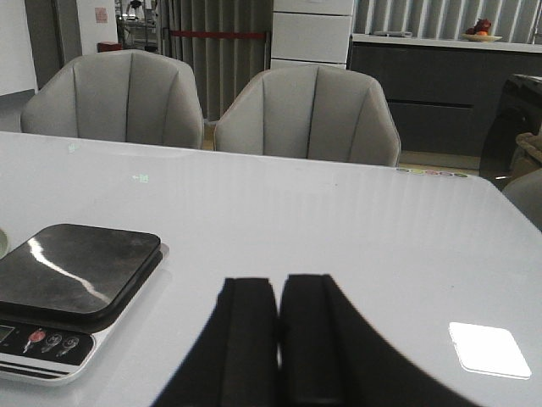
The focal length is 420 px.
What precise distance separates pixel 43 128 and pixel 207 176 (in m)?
0.631

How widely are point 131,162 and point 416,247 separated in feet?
1.797

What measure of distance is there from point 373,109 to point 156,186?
62.0cm

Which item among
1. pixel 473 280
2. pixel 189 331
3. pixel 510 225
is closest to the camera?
pixel 189 331

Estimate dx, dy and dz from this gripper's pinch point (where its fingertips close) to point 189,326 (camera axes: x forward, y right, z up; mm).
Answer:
(272, -76, -91)

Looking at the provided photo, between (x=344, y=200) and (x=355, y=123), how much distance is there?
0.473m

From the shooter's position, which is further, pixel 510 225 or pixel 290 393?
pixel 510 225

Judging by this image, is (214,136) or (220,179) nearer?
(220,179)

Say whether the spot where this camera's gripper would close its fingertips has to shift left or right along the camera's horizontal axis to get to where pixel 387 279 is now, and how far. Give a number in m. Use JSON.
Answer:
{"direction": "right", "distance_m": 0.134}

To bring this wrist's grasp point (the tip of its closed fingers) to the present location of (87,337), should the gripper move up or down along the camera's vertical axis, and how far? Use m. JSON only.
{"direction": "down", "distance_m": 0.083}

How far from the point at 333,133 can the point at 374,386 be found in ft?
3.599

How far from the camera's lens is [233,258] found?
50.6 cm

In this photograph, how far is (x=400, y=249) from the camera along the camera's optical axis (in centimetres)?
54.9

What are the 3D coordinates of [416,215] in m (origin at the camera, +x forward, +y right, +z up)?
(0.651, 0.230, -0.034)

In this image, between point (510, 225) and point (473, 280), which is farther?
point (510, 225)

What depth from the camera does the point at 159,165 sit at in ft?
2.638

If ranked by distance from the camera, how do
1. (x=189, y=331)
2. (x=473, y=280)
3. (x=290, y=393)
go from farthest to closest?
(x=473, y=280), (x=189, y=331), (x=290, y=393)

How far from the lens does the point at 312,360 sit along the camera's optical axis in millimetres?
78

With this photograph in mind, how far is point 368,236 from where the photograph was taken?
0.580 metres

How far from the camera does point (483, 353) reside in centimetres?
38.1

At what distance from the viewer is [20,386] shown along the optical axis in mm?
318

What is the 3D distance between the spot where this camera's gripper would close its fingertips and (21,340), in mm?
302

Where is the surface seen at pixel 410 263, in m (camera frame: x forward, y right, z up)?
(0.518, 0.176, -0.086)

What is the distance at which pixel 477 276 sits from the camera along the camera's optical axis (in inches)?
19.58

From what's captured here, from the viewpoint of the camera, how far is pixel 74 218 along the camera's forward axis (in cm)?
58.3

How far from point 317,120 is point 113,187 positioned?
2.106ft

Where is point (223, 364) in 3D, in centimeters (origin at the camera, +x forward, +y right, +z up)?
(7.6, -0.8, -3.1)
